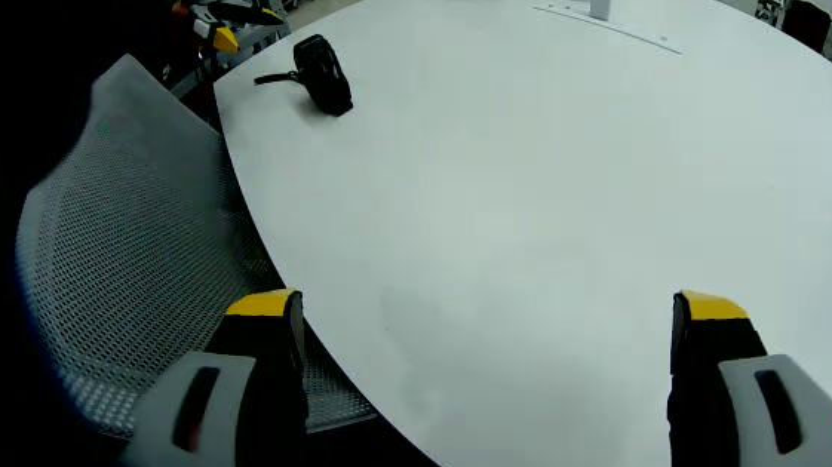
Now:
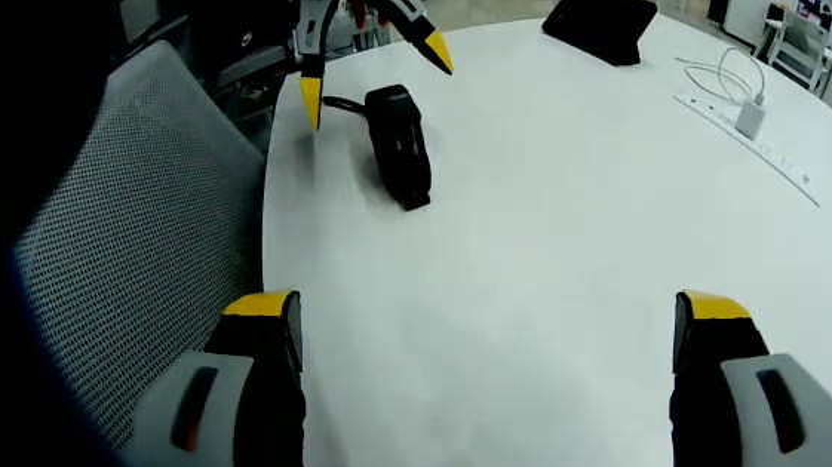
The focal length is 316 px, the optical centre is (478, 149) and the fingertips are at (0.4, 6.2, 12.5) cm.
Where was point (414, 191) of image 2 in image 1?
[341, 103]
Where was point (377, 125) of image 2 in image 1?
[305, 67]
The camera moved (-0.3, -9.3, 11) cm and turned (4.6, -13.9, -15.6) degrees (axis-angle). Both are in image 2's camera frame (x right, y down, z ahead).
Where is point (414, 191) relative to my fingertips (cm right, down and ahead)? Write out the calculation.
Same point in image 1: (341, 103)
Lens distortion: too large to triangulate
Estimated depth ≈ 26.9 cm
Right of the camera ≈ -5.6 cm
Down from the camera ≈ 3.7 cm
From the fingertips = (right, down, depth) − fingertips = (-5.6, 3.7, 26.9) − (0.4, 6.2, 12.5) = (-6.0, -2.5, 14.4) cm
Between the fingers? no
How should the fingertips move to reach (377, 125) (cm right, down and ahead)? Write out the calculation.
Same point in image 1: (305, 67)
Lens distortion: too large to triangulate
Estimated depth ≈ 25.4 cm
Right of the camera ≈ -8.5 cm
Down from the camera ≈ -2.0 cm
From the fingertips = (right, down, depth) − fingertips = (-8.5, -2.0, 25.4) − (0.4, 6.2, 12.5) = (-8.9, -8.2, 12.9) cm
Between the fingers? no
